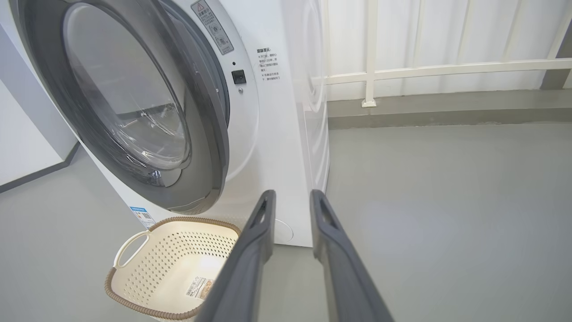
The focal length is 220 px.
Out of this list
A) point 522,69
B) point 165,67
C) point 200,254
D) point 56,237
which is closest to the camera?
point 165,67

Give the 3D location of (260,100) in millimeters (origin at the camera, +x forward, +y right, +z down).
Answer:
(359, -42, -102)

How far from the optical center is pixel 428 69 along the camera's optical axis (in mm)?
1010

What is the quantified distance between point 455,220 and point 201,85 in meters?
0.678

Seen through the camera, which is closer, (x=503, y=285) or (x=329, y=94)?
(x=503, y=285)

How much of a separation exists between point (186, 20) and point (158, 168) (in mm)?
280

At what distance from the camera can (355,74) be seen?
106.7 centimetres

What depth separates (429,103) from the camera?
3.457 ft

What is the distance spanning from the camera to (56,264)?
67.7cm

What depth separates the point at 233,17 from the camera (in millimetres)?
298

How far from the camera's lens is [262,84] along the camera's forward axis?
1.118ft

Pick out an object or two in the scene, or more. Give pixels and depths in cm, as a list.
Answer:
- white railing (370,72): 103.4 cm

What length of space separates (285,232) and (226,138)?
317mm

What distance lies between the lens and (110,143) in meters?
0.478

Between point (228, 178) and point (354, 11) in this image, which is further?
point (354, 11)

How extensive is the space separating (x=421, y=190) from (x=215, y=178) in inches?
25.27

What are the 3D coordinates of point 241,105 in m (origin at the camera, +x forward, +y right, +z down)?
(0.388, -0.078, -0.102)

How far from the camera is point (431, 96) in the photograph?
1114mm
